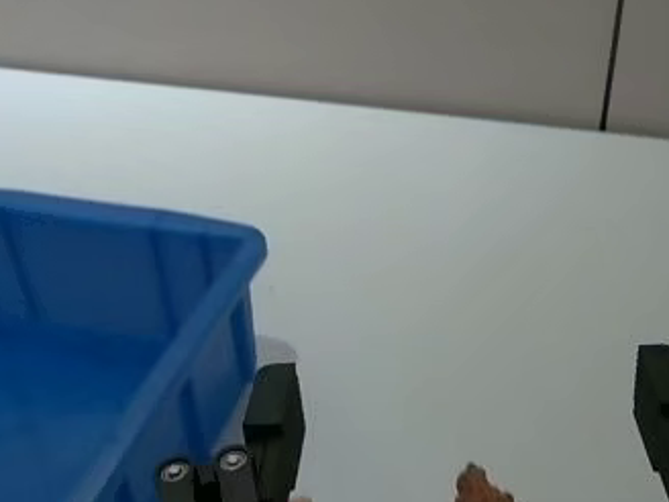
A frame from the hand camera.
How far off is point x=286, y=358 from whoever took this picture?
0.400m

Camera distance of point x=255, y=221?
0.494m

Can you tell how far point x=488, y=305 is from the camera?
0.423m

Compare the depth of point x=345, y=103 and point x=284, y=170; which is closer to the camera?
point x=284, y=170

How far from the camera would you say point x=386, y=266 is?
0.453m

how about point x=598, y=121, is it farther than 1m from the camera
no

